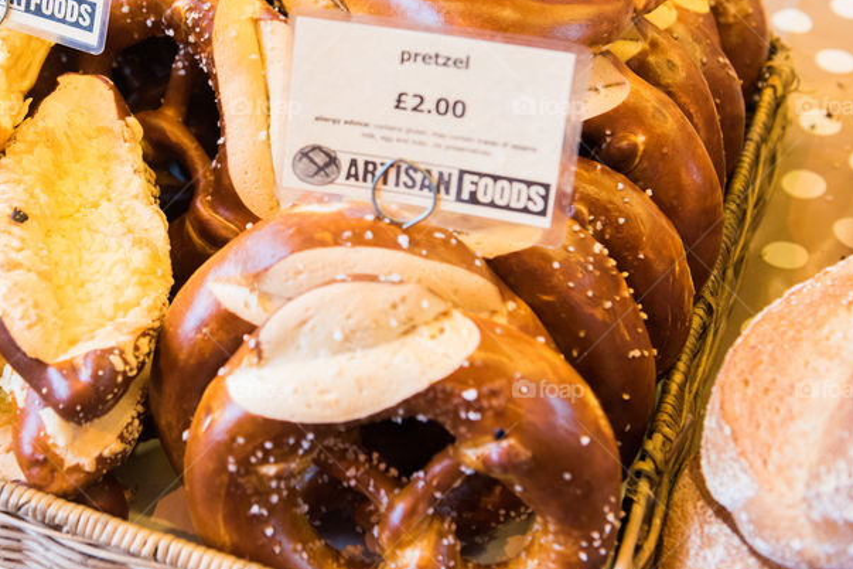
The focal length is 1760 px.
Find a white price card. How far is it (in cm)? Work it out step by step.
Pixel: (432, 122)
Opposite edges: (287, 102), (576, 139)
Span in pixels = √((576 - 287)² + (139 - 102)²) = 291 px
Physical span ≈ 10.2 cm
Depth = focal length × physical span / span in pixels = 1760 × 10.2 / 291 = 61.7 cm
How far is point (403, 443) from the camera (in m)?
0.673
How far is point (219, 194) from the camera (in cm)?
71.8
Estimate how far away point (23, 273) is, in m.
0.670
